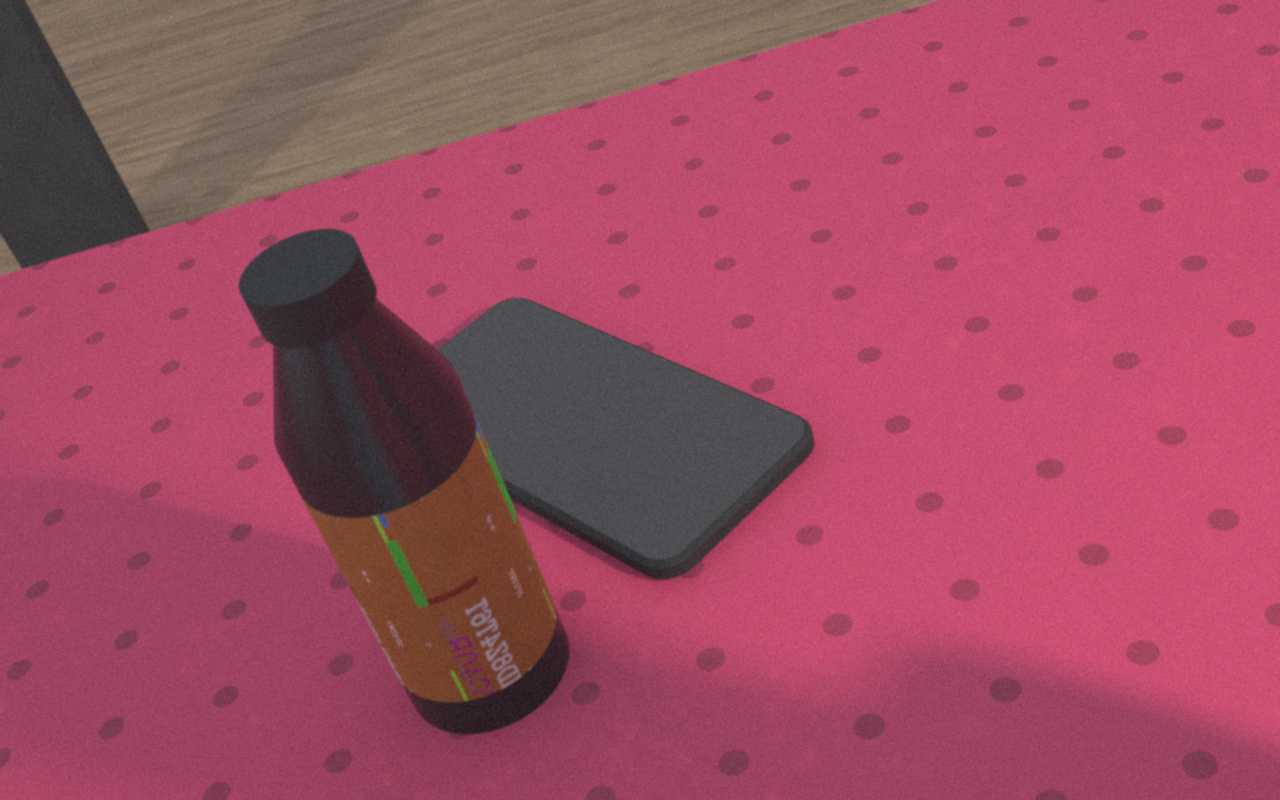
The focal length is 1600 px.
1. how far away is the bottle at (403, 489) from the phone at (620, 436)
0.140 meters
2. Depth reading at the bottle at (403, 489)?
0.397 meters
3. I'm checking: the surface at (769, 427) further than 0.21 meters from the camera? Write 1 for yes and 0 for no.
1
